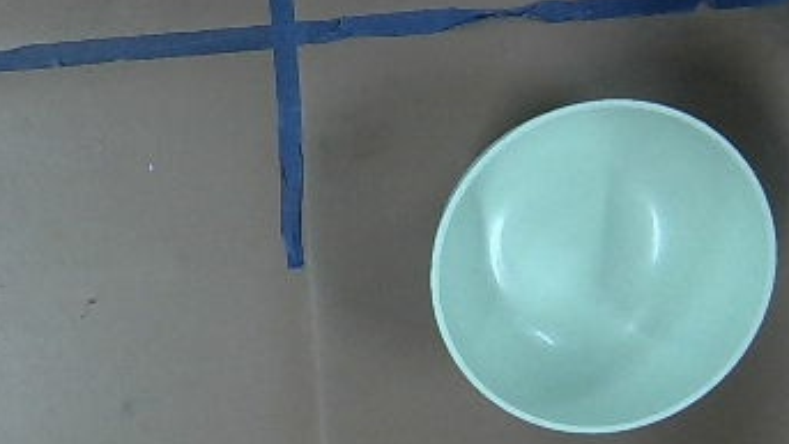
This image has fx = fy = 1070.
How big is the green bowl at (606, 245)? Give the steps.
Physical size ≈ 13.1 cm
Edge pixels: (433, 265), (774, 265)
Size in pixels = 774 - 433 = 341 px
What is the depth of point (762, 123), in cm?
45.6
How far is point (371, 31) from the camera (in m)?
0.446
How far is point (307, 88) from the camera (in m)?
0.451
